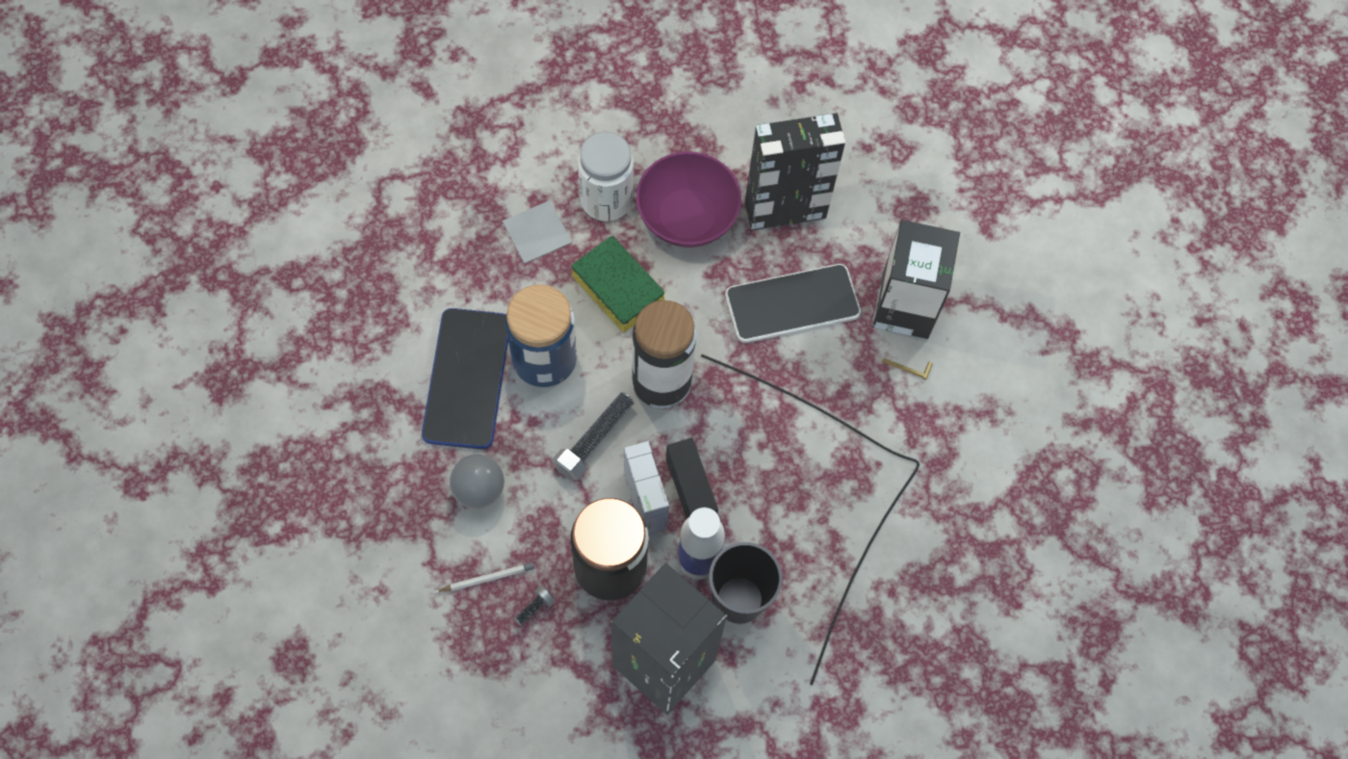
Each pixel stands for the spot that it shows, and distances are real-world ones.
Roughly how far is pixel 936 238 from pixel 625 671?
1.809ft

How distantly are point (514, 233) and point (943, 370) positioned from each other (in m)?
0.50

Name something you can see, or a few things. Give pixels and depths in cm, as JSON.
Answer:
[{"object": "bowl", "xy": [688, 198], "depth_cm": 177.0}, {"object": "hex key", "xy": [910, 370], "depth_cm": 169.7}]

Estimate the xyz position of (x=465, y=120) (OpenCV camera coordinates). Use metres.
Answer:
(-0.243, -0.302, 1.805)

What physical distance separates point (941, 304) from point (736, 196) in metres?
0.27

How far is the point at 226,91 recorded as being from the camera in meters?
1.81

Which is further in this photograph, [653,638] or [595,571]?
[595,571]

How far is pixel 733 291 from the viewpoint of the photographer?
1.72m

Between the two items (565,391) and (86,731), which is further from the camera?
(565,391)

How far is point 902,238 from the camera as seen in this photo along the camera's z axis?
162.1 centimetres

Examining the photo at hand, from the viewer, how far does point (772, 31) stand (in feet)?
6.12

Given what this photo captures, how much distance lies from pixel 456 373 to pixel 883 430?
46.6 cm

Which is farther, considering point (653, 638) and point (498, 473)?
point (498, 473)

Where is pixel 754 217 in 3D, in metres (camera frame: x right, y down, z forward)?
(0.090, -0.182, 1.732)

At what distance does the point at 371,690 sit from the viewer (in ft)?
5.10

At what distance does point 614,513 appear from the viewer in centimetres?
150.1

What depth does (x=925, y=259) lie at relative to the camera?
5.290 ft

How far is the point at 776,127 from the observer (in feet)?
5.31
